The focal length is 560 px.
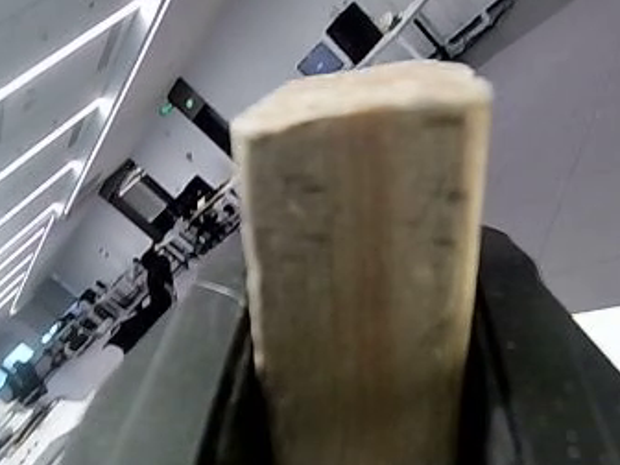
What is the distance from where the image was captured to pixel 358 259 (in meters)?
0.06

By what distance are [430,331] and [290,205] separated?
0.02 m

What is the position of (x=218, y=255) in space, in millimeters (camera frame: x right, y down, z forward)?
(-12, 3, 79)

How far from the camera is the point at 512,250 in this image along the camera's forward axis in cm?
7.5

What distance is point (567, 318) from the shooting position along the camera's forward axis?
6.4cm

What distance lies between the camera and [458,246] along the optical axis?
0.06 meters

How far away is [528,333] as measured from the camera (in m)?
0.06

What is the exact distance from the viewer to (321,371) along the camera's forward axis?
6.4cm

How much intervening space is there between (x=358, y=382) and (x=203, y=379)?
0.055 feet

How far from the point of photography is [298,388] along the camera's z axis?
0.213 ft

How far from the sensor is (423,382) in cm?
6.4

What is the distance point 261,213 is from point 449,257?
20mm

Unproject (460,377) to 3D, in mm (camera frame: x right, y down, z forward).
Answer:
(17, 17, 64)

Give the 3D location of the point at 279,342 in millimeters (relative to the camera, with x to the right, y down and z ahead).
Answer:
(-3, 12, 63)

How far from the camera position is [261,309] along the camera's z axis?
62 millimetres

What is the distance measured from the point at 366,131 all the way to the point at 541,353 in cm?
3.2

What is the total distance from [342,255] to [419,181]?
0.037 feet
